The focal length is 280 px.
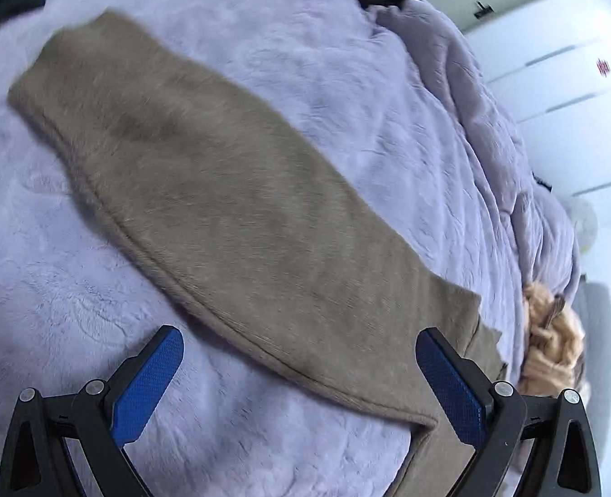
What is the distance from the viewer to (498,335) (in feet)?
1.15

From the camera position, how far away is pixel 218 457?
0.10 meters

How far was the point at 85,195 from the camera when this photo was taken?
82 mm

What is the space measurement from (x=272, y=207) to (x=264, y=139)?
0.118ft

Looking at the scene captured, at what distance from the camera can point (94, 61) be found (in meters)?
0.08

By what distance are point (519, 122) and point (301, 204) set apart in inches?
76.32

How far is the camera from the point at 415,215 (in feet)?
0.70

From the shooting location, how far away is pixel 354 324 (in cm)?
15.7

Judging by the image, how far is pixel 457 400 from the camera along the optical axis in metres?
0.07

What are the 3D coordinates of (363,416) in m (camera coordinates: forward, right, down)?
(0.151, 0.037, 0.106)

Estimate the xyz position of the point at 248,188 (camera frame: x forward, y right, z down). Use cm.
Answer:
(12.7, -2.6, -2.8)

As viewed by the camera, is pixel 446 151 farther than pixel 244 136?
Yes

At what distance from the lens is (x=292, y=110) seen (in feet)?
0.49

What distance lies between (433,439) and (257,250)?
0.24 metres

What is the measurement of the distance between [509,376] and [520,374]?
98mm

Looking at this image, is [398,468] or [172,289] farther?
[398,468]

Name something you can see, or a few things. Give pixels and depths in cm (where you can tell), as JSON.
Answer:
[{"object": "white wardrobe", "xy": [576, 87]}, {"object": "rumpled lilac blanket", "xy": [468, 119], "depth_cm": 35.6}]

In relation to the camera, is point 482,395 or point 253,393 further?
point 253,393
